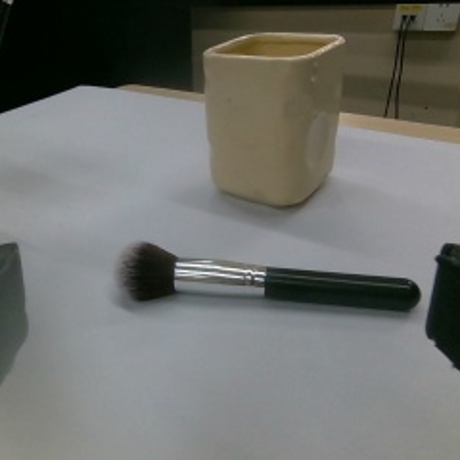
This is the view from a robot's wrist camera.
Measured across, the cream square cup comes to 0.093 m.
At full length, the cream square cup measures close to 0.135 m.
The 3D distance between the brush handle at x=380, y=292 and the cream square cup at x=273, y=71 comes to 0.143 m.
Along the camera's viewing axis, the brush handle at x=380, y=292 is 0.212 m out.
